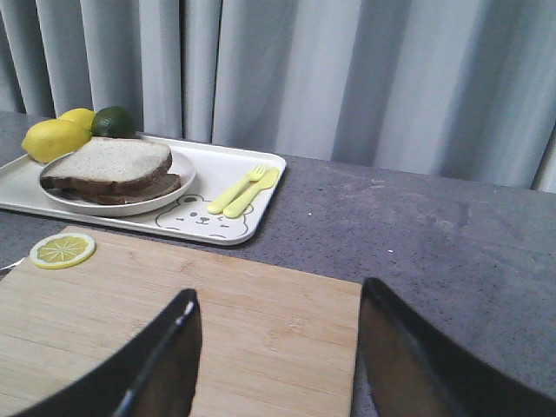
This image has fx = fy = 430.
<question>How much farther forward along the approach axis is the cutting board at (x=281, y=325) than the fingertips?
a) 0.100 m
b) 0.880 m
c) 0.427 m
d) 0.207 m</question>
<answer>d</answer>
